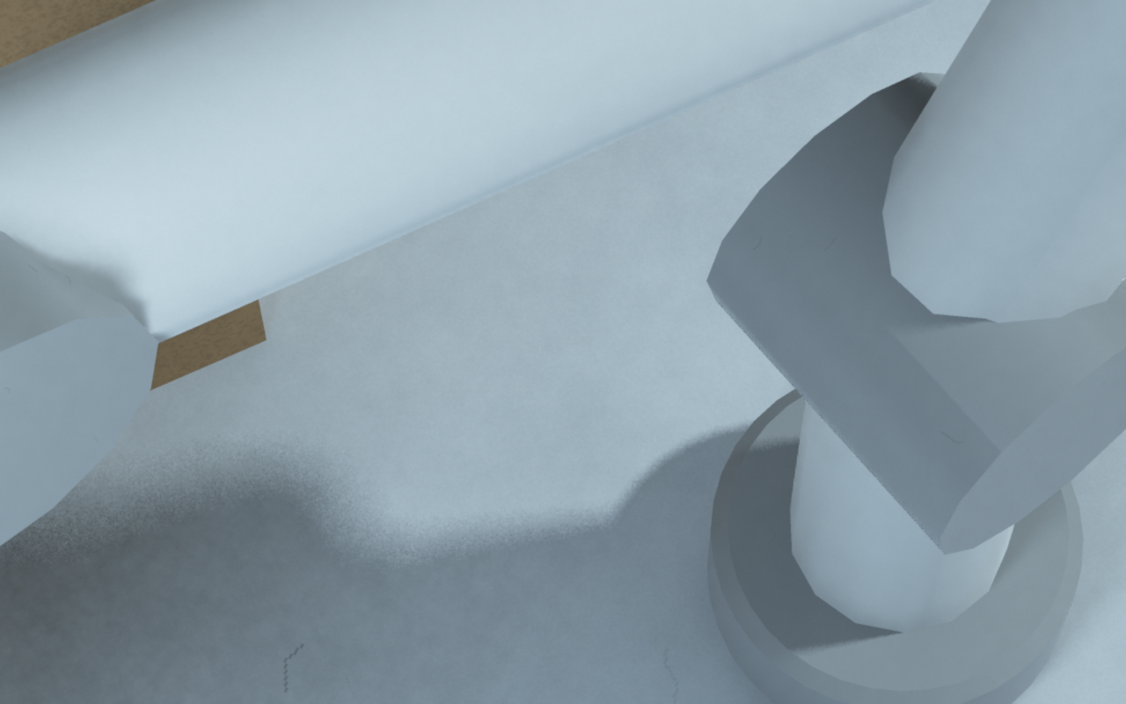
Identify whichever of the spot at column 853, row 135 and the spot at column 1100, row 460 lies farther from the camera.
The spot at column 1100, row 460.
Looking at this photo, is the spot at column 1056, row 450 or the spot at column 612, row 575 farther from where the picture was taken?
The spot at column 612, row 575.
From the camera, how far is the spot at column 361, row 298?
Roughly 96.0 centimeters.
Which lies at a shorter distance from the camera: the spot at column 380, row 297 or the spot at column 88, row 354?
The spot at column 88, row 354.
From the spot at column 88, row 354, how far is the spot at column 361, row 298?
Roughly 35.3 centimeters.
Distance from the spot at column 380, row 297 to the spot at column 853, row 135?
Roughly 23.3 centimeters.
